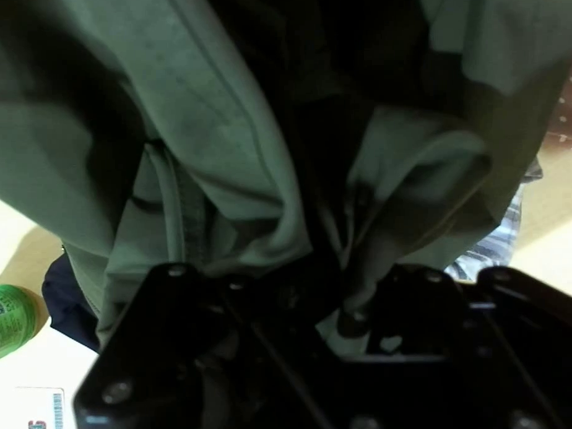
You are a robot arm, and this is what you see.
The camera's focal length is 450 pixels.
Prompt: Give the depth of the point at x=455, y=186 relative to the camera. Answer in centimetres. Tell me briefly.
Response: The camera is separated from the point at x=455, y=186 by 14.7cm.

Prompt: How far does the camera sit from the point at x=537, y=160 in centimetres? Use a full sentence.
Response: Seen from the camera, the point at x=537, y=160 lies at a depth of 39.3cm.

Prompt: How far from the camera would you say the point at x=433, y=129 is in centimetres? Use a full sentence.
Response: The estimated depth of the point at x=433, y=129 from the camera is 14.2cm.

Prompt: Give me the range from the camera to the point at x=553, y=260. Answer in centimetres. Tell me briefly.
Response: The depth of the point at x=553, y=260 is 41.5cm.

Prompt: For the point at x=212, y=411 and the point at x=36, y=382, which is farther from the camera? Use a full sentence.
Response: For the point at x=212, y=411 versus the point at x=36, y=382, the deeper object is the point at x=36, y=382.

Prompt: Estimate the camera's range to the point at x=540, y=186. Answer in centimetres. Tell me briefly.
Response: Measured from the camera, the point at x=540, y=186 is 41.3cm away.

